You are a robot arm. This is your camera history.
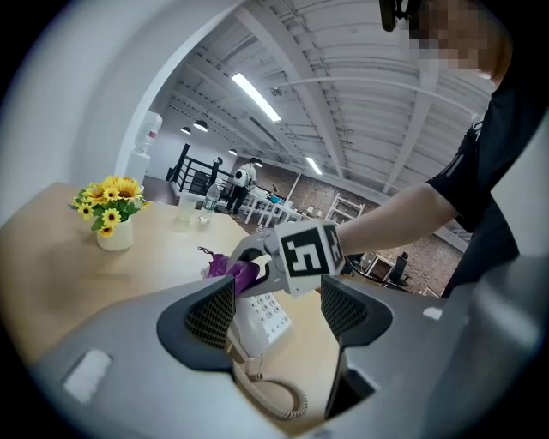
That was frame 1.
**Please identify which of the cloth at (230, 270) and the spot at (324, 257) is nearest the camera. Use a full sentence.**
Of the cloth at (230, 270) and the spot at (324, 257), the one in front from the camera's view is the spot at (324, 257).

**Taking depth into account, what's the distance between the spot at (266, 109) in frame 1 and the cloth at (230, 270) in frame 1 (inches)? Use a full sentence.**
The Euclidean distance from the spot at (266, 109) in frame 1 to the cloth at (230, 270) in frame 1 measures 111.5 inches.

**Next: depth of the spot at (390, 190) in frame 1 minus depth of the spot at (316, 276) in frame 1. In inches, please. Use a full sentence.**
Taking the spot at (316, 276) in frame 1 as the reference, the spot at (390, 190) in frame 1 is farther away by 125.0 inches.

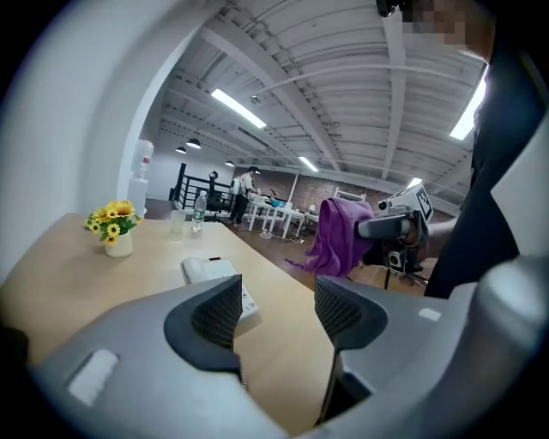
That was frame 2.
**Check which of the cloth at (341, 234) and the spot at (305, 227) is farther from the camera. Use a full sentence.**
Ranking the cloth at (341, 234) and the spot at (305, 227) by depth, the farther comes out as the spot at (305, 227).

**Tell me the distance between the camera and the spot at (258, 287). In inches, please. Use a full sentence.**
The depth at the spot at (258, 287) is 16.9 inches.

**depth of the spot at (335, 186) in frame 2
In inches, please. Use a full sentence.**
The distance from the camera to the spot at (335, 186) in frame 2 is 177.5 inches.

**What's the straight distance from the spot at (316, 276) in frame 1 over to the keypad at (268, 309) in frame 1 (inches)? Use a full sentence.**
The real-world distance between the spot at (316, 276) in frame 1 and the keypad at (268, 309) in frame 1 is approximately 8.7 inches.

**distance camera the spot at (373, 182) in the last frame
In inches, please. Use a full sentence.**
Relative to the camera, the spot at (373, 182) in the last frame sits at a depth of 148.2 inches.

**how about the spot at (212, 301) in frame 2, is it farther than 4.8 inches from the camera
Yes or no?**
No.

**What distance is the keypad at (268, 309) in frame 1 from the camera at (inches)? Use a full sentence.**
The z-distance from the camera to the keypad at (268, 309) in frame 1 is 10.5 inches.

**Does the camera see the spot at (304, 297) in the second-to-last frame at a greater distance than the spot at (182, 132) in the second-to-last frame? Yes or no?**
No.

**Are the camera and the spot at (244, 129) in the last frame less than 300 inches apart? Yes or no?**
Yes.

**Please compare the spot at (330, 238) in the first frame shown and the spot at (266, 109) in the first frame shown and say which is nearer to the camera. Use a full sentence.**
Weighing the spot at (330, 238) in the first frame shown against the spot at (266, 109) in the first frame shown for camera distance, the nearer is the spot at (330, 238) in the first frame shown.

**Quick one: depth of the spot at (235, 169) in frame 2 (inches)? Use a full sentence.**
Measured from the camera, the spot at (235, 169) in frame 2 is 222.4 inches away.

